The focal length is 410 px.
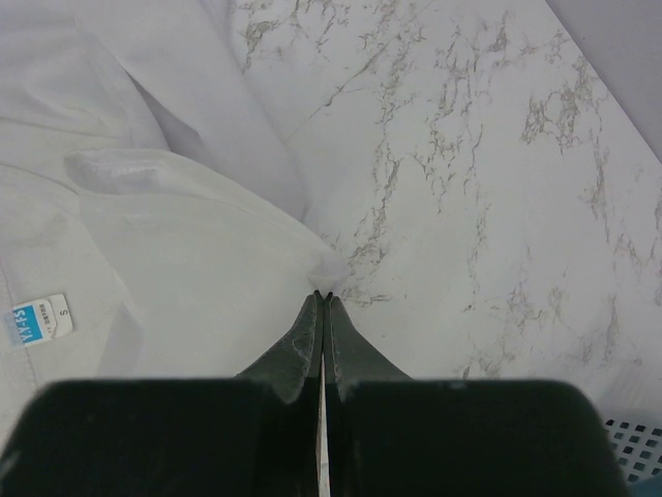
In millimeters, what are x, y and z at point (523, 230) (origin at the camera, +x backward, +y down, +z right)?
(-373, -18, 181)

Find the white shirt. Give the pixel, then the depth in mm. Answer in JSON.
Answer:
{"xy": [186, 259], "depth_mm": 258}

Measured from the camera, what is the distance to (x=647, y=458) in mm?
319

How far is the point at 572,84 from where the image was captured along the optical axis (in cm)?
41.2

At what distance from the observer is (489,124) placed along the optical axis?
0.37 metres

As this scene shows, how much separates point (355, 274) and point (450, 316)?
0.09 metres

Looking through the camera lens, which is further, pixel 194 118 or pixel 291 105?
pixel 291 105

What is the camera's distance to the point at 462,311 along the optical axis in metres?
0.34

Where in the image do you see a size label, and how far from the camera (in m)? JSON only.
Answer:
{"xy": [41, 315], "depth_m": 0.238}

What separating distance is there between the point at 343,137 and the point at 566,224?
0.24 m

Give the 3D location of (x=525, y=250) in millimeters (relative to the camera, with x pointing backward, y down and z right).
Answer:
(-373, 1, 182)

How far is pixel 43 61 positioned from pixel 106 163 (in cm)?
7.8

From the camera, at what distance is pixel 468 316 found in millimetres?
344

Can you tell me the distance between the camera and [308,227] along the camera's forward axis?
300 mm

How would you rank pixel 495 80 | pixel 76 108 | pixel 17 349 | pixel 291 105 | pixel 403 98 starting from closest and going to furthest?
pixel 17 349 → pixel 76 108 → pixel 291 105 → pixel 403 98 → pixel 495 80

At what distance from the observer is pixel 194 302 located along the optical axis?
0.873 ft

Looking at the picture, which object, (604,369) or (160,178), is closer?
(160,178)

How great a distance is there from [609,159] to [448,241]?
229 mm

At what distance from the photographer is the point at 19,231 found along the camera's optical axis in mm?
237
